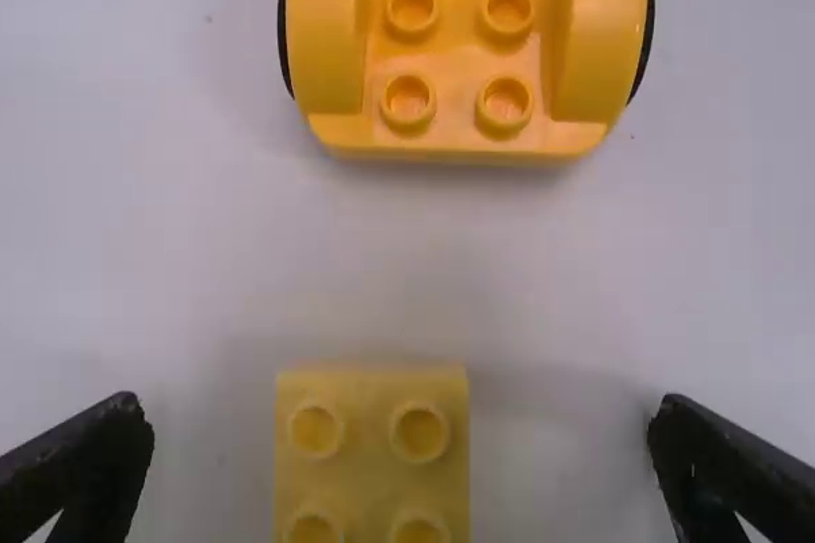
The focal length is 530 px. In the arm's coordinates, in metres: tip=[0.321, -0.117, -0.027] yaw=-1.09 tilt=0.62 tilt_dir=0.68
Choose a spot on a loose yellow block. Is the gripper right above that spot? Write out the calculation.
Loose yellow block: pixel (374, 471)
Going straight down, the gripper lands at: (397, 424)
Gap right in the image ≈ -0.003 m
Gap up in the image ≈ -0.005 m
Image right, in the arm's axes = (cos(yaw), sin(yaw)) = (cos(-1.09), sin(-1.09)) = (0.462, -0.887)
Image up, in the arm's axes = (-sin(yaw), cos(yaw)) = (0.887, 0.462)
Move = gap right × image right + gap up × image up = -0.003 × (0.462, -0.887) + (-0.005) × (0.887, 0.462) = (-0.006, 0.000) m
New position = tip + move = (0.321, -0.117) + (-0.006, 0.000) = (0.315, -0.117) m
Distance to move = √((-0.006)² + 0.000²) = 0.006 m
Lined up (within 0.02 m)? 0.006 < 0.02, so yes
